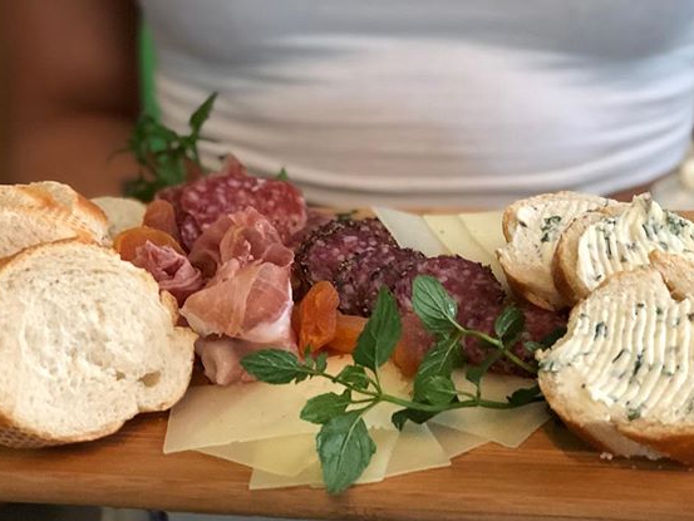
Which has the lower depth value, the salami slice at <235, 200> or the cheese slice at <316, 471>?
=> The cheese slice
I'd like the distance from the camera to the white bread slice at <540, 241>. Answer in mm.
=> 607 mm
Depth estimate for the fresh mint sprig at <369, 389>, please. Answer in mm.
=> 566 mm
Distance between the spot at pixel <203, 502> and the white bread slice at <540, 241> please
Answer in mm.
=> 183 mm
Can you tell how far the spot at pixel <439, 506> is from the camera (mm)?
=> 522 mm
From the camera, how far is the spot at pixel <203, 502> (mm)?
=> 534 mm
